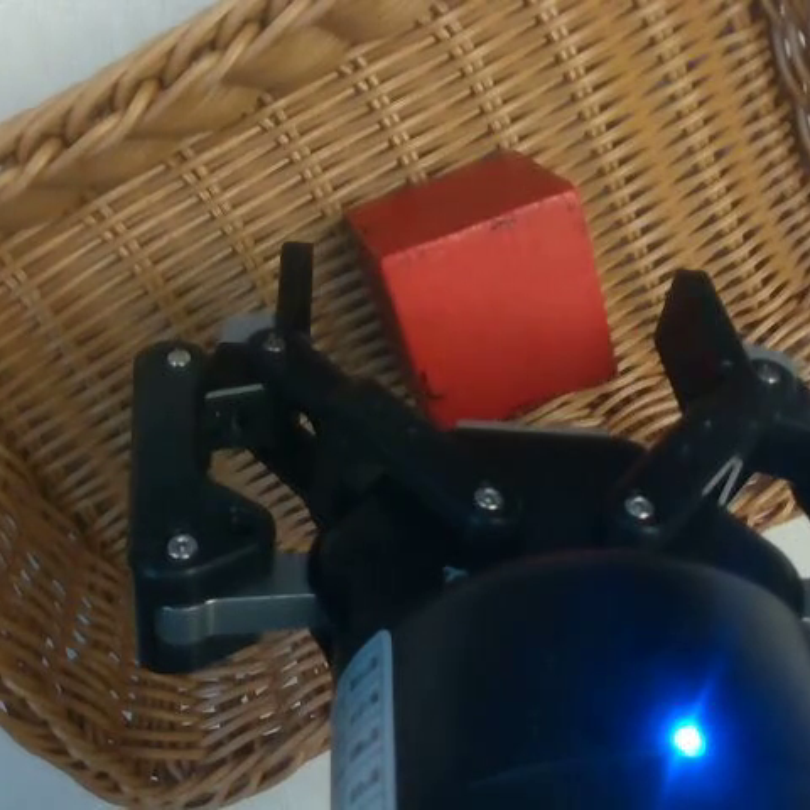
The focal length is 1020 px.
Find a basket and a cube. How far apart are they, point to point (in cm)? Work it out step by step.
Basket: at (46, 169), depth ≈ 22.2 cm
Cube: at (486, 280), depth ≈ 24.5 cm
Difference across the image ≈ 10.0 cm
Depth difference = 24.5 - 22.2 = 2.3 cm
Distance = √(difference across the image² + depth difference²) = √(10.0² + 2.3²) = 10.3 cm
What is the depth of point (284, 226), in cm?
28.7
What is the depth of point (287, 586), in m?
0.150
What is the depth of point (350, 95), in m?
0.276
